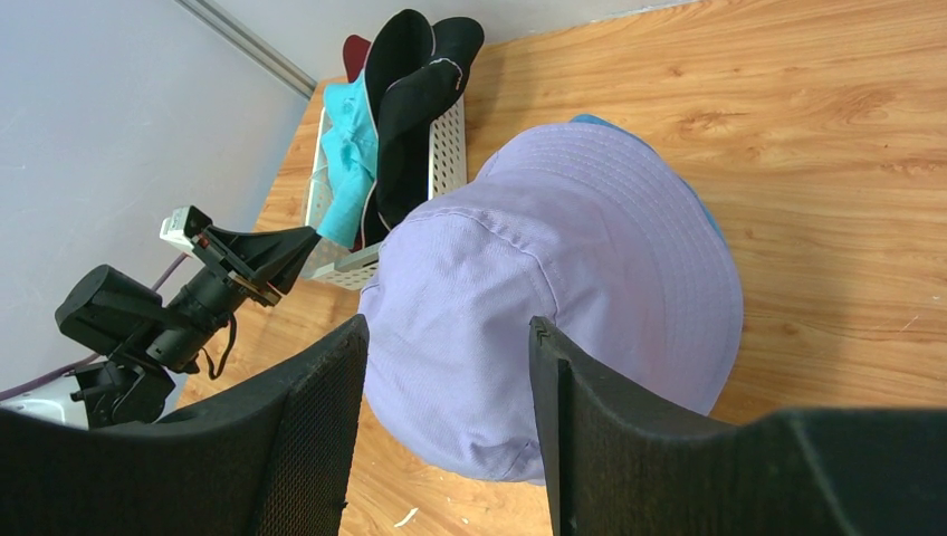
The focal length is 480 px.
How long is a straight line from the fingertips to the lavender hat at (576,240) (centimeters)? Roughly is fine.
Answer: 10
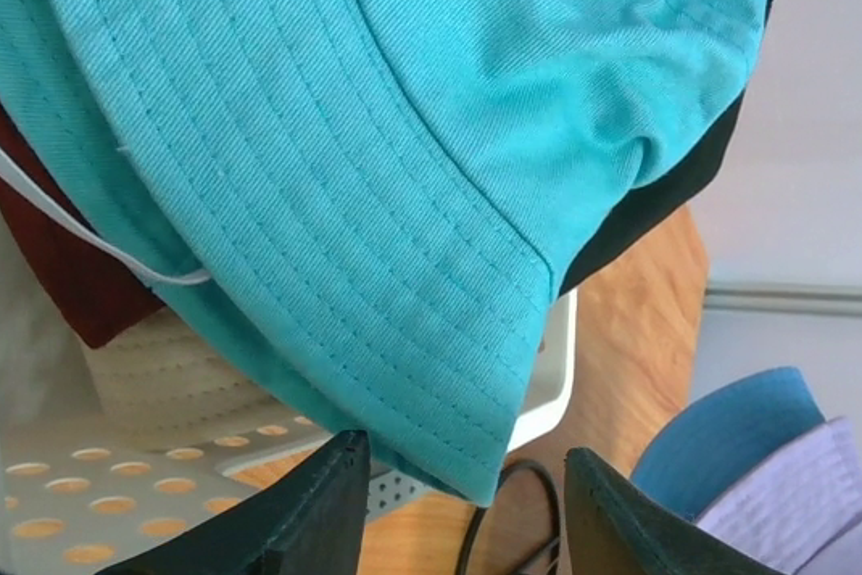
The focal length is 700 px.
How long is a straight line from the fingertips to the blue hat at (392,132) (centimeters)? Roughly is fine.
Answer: 7
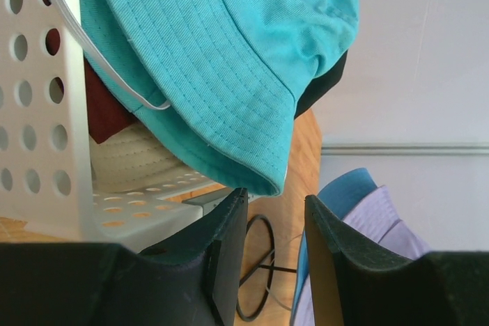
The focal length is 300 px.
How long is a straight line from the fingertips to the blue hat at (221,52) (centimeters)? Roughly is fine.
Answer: 7
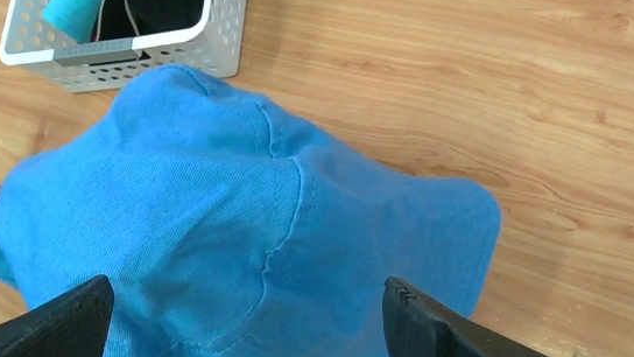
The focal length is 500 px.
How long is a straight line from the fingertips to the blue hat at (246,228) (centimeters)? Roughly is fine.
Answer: 2
